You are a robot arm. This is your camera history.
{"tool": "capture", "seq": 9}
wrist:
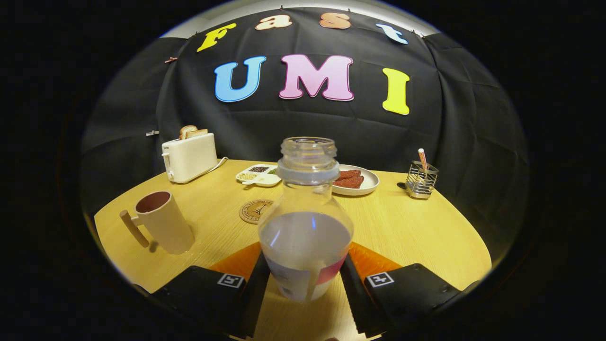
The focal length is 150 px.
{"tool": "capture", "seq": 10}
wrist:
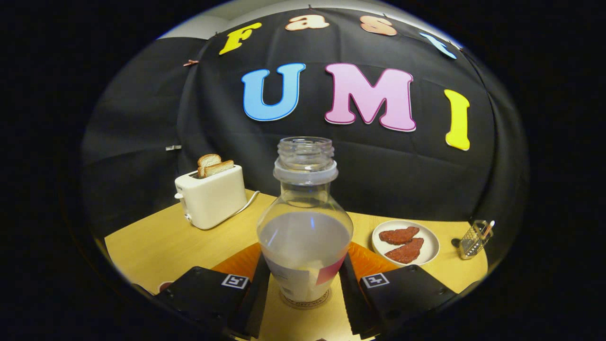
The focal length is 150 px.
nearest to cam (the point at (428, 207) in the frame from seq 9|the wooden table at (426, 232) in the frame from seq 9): wooden table at (426, 232) in the frame from seq 9
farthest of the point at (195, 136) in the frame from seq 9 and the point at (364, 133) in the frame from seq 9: point at (364, 133) in the frame from seq 9
